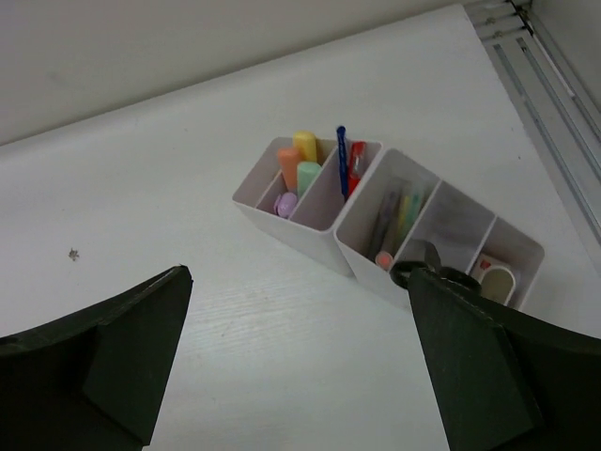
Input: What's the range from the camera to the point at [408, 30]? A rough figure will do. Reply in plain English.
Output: Maybe 21 in.
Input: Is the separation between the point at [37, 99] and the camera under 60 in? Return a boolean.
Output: True
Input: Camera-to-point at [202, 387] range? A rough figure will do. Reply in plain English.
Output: Approximately 16 in.
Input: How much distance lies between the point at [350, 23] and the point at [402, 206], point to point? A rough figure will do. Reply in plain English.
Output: Best guess: 14 in.
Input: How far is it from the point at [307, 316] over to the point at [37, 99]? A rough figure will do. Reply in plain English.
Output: It's about 22 in.
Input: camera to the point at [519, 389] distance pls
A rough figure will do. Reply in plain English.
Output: Estimated at 3 in.
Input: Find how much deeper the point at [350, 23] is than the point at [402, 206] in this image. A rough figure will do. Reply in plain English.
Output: Something like 8 in.
